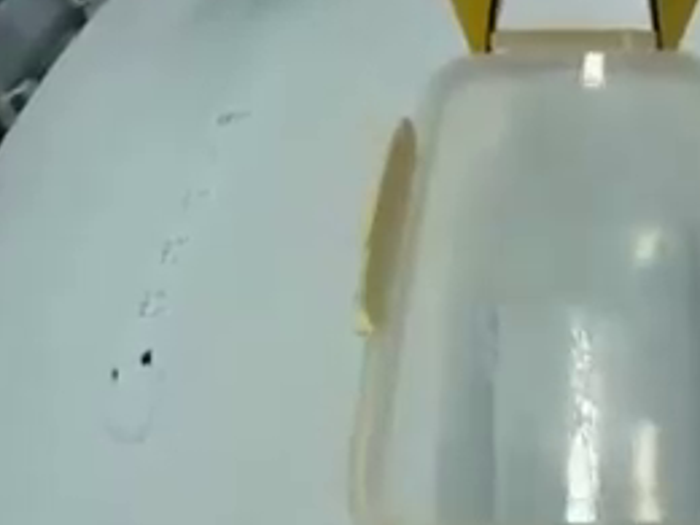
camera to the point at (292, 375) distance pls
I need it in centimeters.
About 30.2 cm.
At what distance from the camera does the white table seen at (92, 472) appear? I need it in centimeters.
Depth: 34.2 cm.
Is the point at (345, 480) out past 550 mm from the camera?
No.
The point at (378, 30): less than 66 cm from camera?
Yes.
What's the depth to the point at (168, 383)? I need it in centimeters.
It's roughly 34.3 cm from the lens.
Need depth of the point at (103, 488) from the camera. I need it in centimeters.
Looks like 33.0 cm.
